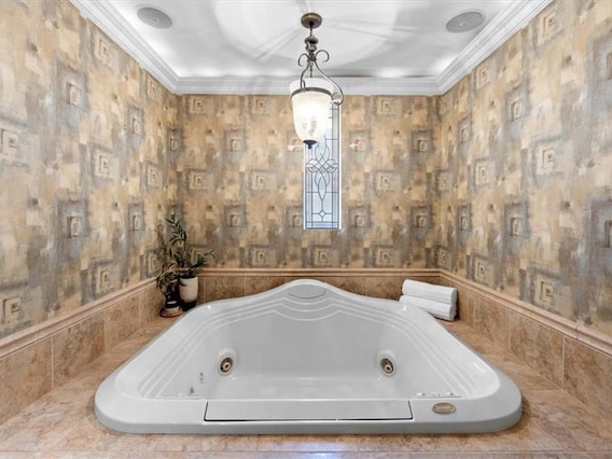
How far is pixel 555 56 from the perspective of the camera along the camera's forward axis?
134 cm

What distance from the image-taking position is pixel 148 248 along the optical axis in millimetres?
2064

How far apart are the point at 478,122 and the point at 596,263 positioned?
1141 millimetres

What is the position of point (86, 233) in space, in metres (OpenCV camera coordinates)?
(-1.12, 0.02, 1.47)

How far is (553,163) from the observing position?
1.35 metres

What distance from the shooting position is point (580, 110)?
1.21 metres

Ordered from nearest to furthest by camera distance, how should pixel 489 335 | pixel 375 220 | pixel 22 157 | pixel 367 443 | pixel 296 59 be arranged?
pixel 367 443, pixel 22 157, pixel 489 335, pixel 296 59, pixel 375 220

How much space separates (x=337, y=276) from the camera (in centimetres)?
247

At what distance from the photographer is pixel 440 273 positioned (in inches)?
96.5

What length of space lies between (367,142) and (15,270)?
2.31m

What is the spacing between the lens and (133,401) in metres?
1.05

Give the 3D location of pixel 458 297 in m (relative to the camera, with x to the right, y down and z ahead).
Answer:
(1.09, 0.49, 2.14)

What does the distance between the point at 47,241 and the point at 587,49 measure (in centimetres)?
235

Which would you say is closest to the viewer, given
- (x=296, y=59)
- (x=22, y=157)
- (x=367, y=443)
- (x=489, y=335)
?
(x=367, y=443)

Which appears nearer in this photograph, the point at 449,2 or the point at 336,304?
the point at 449,2

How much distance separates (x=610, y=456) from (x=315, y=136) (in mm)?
1665

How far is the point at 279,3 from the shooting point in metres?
1.53

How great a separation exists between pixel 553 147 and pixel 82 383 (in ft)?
7.75

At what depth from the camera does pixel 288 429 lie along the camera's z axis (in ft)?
3.17

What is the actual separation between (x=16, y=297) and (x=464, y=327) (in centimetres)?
237

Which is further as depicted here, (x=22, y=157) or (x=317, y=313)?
(x=317, y=313)

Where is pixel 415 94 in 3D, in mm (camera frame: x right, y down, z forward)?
(903, -1122, 2461)
